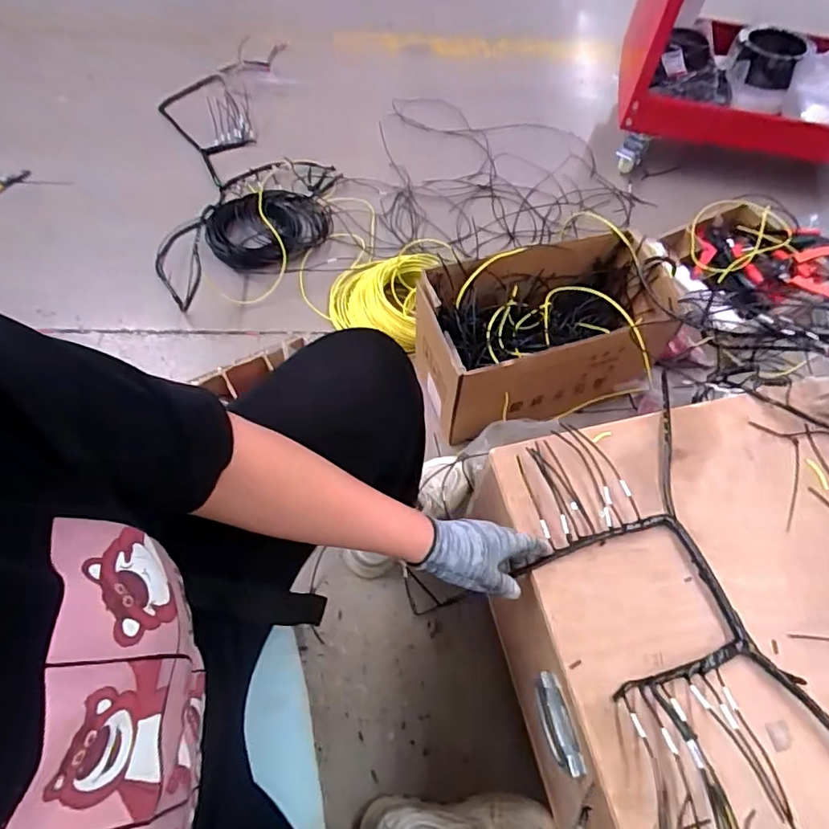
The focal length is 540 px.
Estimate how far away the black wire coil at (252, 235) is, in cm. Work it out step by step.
Edges: (208, 246), (328, 208)
Actual size ≈ 28.2 cm
Size in the image = √((328 - 208)² + (246 - 208)²) = 126 px
Depth = focal length · actual size / size in the image = 540 · 28.2 / 126 = 120.9 cm
